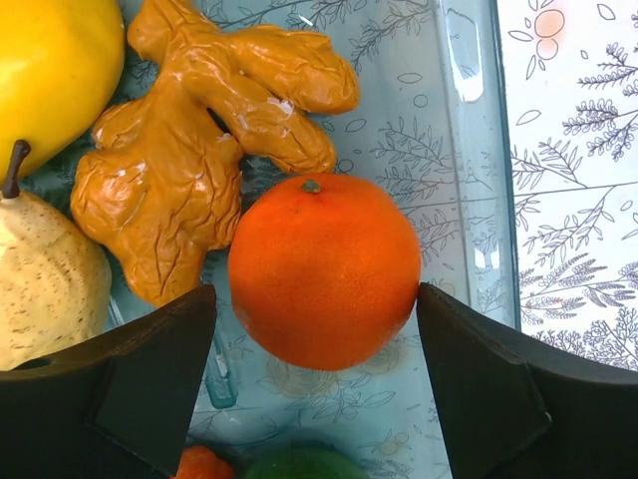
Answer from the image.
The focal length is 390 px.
Which is the closer one to the gripper tips, the orange fruit near 324,259 or the yellow fruit near 63,45? the orange fruit
How far are the tips of the gripper jaws from the brown ginger root near 156,194, in cm? roughly 7.3 centimetres
